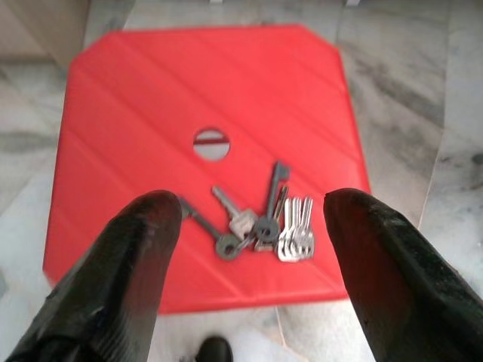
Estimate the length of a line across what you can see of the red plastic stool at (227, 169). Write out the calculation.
Real span: about 26.4 cm
Opposite edges: (55, 174), (365, 166)
Apparent span = sqrt((365 - 55)^2 + (174 - 166)^2) = 310 px
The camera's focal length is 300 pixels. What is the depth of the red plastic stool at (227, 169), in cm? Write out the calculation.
Depth = focal length * real span / apparent span = 300 * 26.4 / 310 = 25.5 cm
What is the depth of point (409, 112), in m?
0.799
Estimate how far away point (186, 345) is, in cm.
60.6
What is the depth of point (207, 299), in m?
0.220
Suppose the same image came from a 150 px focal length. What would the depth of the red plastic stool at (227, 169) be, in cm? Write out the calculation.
Depth = focal length * real span / apparent span = 150 * 26.4 / 310 = 12.8 cm
